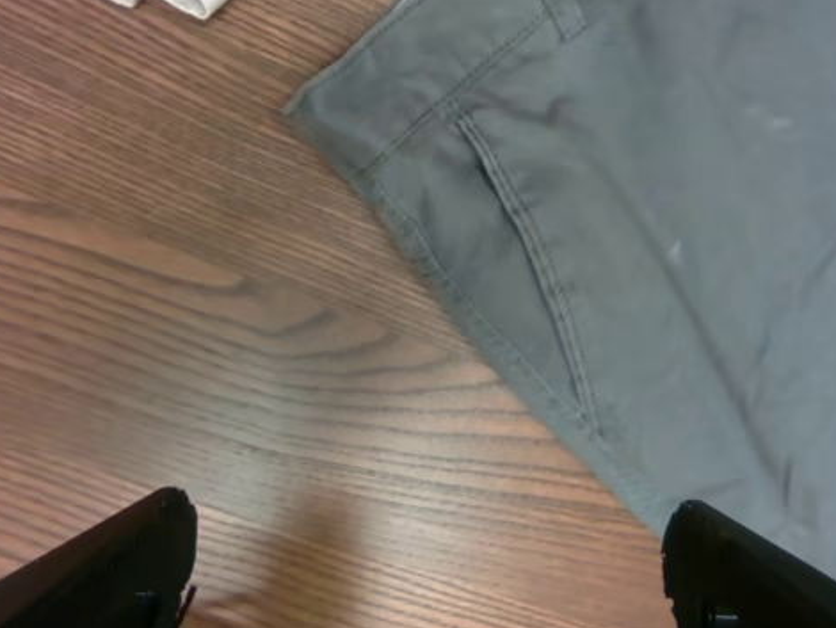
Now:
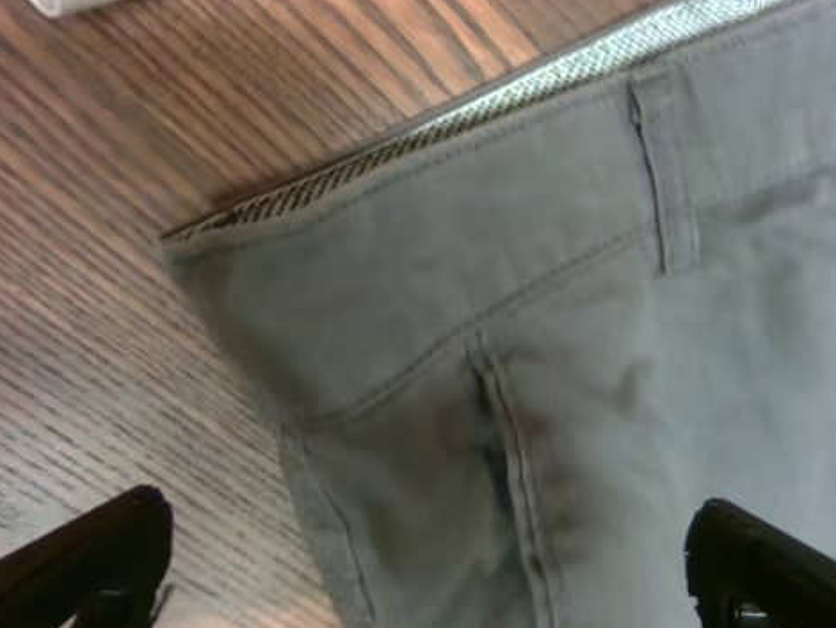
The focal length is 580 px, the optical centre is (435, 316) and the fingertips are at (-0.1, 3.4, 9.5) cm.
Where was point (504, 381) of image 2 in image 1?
[471, 122]
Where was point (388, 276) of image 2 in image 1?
[390, 84]
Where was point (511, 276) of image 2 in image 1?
[460, 68]
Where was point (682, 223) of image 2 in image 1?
[565, 5]
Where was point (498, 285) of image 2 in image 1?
[454, 75]
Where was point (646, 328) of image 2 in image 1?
[560, 75]
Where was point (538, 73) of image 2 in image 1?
out of view
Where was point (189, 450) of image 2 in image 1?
[330, 231]
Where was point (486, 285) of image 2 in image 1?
[447, 76]
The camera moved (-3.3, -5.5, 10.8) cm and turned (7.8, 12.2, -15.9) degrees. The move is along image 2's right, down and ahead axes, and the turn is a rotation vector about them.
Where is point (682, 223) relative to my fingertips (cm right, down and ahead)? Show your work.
Match in image 1: (565, 5)
Lens distortion: small
Corrected for the turn = (565, 5) rotated by (-7.8, -12.2, 15.9) degrees = (499, 135)
Parallax in x = 499 − 682 = -183 px
Pixels from centre = 499 − 435 = 64 px
Depth = (focal length × move right − pixels from centre × move ahead) / parallax = (580 × (-3.3) − 64 × 10.8) / (-183) = (-1914 − 691.2) / (-183) = -2605.2 / (-183) = 14.2 cm
Right of the camera = (x − centre x) × depth / focal length = (682 − 435) × 14.2 / 580 = 6.0 cm
Down from the camera = (y − centre y) × depth / focal length = (223 − 316) × 14.2 / 580 = -2.3 cm
From the fingertips = (right, down, depth) − fingertips = (6.0, -2.3, 14.2) − (-0.1, 3.4, 9.5) = (6.1, -5.7, 4.7) cm
Would closing now pinch that exact spot? no
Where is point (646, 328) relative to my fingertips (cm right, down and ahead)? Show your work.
Match in image 1: (560, 75)
Lens distortion: small
Corrected for the turn = (560, 75) rotated by (-7.8, -12.2, 15.9) degrees = (479, 192)
Parallax in x = 479 − 646 = -167 px
Pixels from centre = 479 − 435 = 44 px
Depth = (focal length × move right − pixels from centre × move ahead) / parallax = (580 × (-3.3) − 44 × 10.8) / (-167) = (-1914 − 475.2) / (-167) = -2389.2 / (-167) = 14.3 cm
Right of the camera = (x − centre x) × depth / focal length = (646 − 435) × 14.3 / 580 = 5.2 cm
Down from the camera = (y − centre y) × depth / focal length = (328 − 316) × 14.3 / 580 = 0.3 cm
From the fingertips = (right, down, depth) − fingertips = (5.2, 0.3, 14.3) − (-0.1, 3.4, 9.5) = (5.3, -3.1, 4.8) cm
Would closing now pinch that exact spot? no
